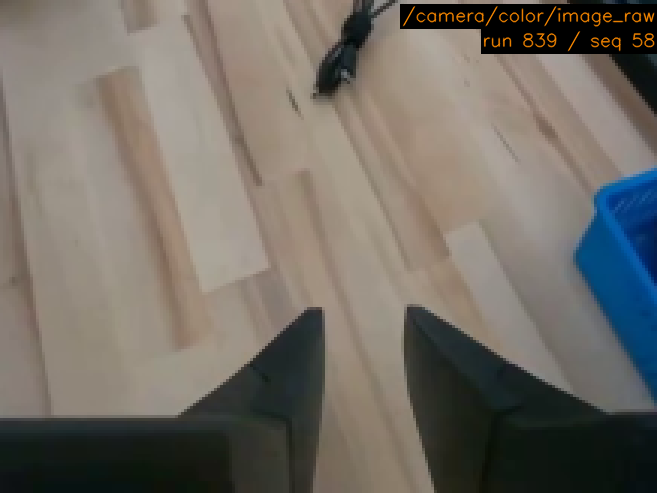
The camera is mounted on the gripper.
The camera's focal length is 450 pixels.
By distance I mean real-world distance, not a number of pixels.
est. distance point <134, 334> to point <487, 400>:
0.222 m.
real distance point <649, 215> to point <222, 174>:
0.237 m.
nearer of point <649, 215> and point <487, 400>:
Point <487, 400>.
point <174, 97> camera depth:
0.295 m.
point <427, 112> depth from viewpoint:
0.280 m.
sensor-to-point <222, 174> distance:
0.273 m.
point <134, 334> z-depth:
0.242 m.
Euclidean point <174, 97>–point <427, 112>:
0.167 m.
